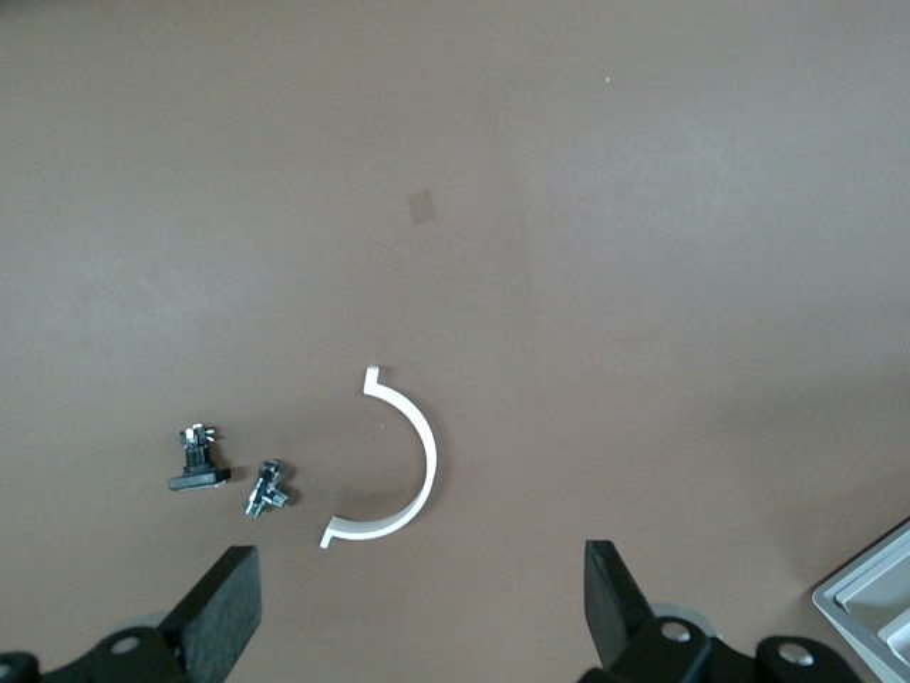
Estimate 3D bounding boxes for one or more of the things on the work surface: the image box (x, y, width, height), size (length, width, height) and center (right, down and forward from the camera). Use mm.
1. black metal connector: [169, 424, 61, 67]; [65, 58, 18]; [-263, 119, 570] mm
2. white curved plastic part: [320, 366, 118, 182]; [188, 94, 18]; [-68, 129, 562] mm

